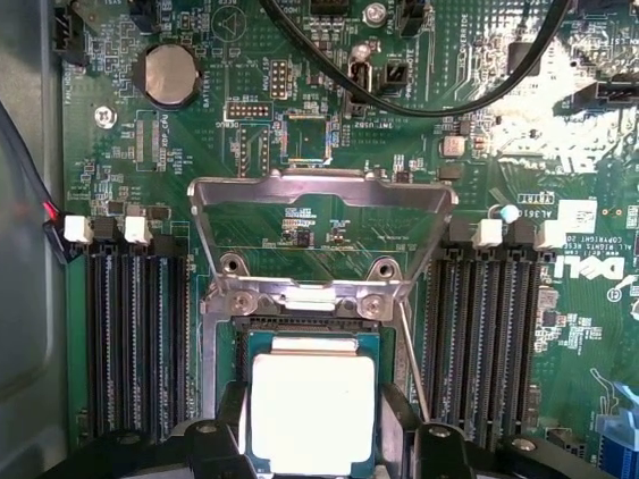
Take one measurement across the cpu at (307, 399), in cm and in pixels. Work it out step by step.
Actual size ≈ 4.6 cm
Edges: (307, 336), (307, 476)
Apparent size = 476 - 336 = 140 px
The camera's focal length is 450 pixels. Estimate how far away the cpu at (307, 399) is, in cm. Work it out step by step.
Distance from the camera = focal length × actual size / apparent size = 450 × 4.6 / 140 = 14.8 cm
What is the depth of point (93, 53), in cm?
16.0
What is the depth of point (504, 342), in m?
0.16
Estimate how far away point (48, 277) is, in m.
0.16
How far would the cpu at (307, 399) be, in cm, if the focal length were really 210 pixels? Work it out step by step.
Distance from the camera = focal length × actual size / apparent size = 210 × 4.6 / 140 = 6.9 cm
